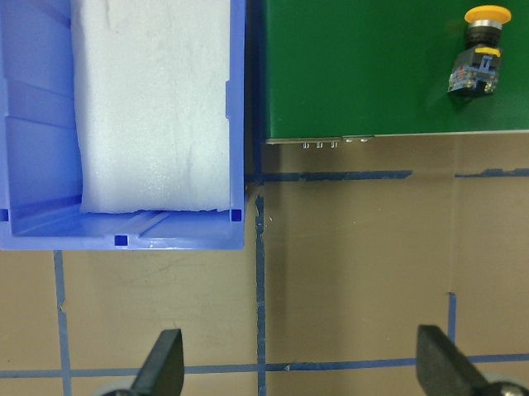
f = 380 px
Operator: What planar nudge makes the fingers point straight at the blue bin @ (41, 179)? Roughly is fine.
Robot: Left: 0.22 meters and up: 0.05 meters.
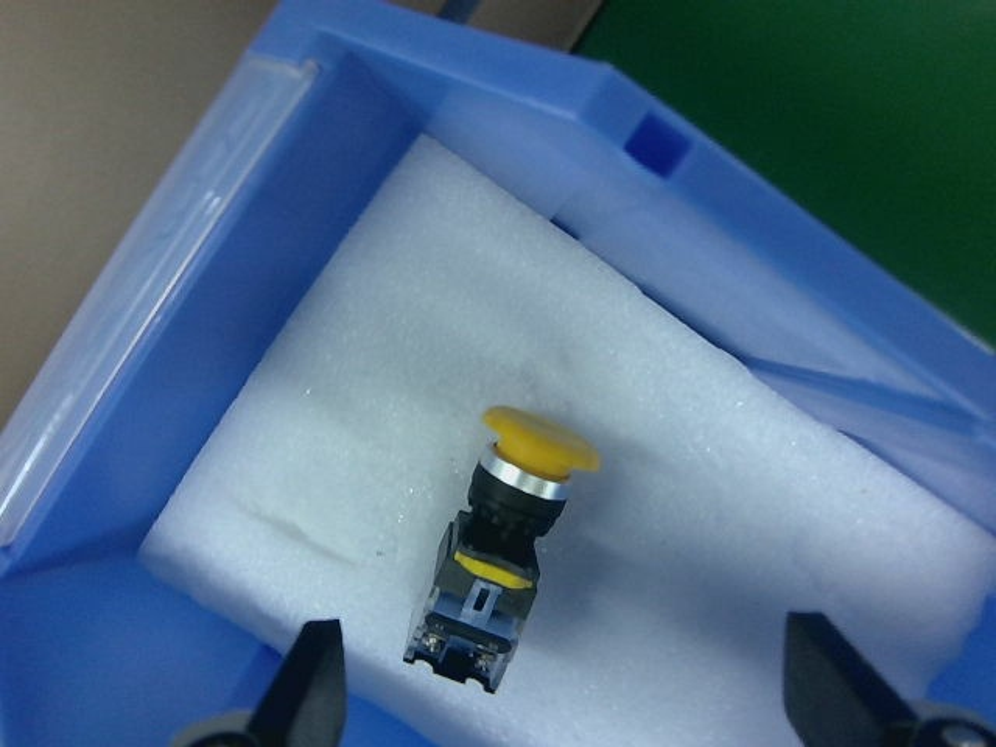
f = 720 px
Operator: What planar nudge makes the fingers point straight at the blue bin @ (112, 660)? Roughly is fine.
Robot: Left: 0.12 meters and down: 0.03 meters.
